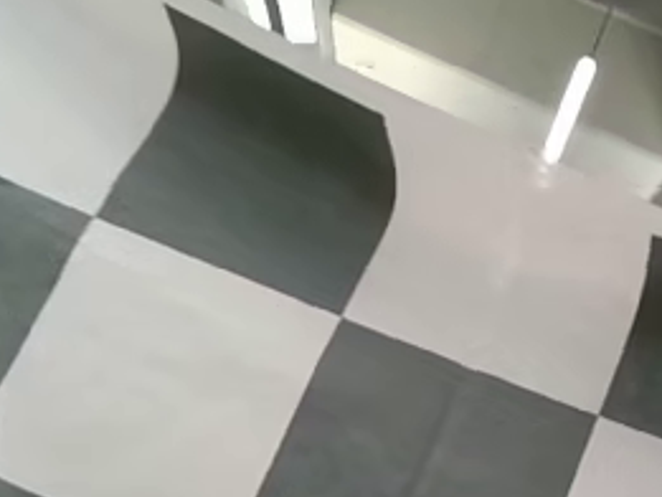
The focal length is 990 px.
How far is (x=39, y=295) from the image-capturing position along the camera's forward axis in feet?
1.80

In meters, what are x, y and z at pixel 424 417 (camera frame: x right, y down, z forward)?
(0.047, 0.085, 0.495)

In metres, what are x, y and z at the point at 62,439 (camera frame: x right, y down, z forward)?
(-0.136, 0.099, 0.522)

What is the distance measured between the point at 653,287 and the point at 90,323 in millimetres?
300

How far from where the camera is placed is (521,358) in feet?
1.69

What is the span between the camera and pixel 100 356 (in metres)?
0.53

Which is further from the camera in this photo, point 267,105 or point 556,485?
point 267,105

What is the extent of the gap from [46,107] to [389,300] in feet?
0.71

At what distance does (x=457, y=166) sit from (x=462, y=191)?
14 mm

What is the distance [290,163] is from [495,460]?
196 millimetres

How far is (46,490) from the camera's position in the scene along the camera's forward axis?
0.52m

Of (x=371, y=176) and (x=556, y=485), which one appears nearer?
(x=556, y=485)

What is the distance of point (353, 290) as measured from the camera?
531 mm

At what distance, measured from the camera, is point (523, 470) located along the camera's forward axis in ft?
1.61

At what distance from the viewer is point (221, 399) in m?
0.52

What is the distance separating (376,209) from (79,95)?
17.4cm

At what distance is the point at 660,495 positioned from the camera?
1.584 feet

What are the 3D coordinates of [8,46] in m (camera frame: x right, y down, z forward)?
(-0.173, -0.107, 0.594)

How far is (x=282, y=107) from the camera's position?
1.873 feet

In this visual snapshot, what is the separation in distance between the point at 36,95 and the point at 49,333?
134mm

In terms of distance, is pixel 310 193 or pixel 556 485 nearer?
pixel 556 485
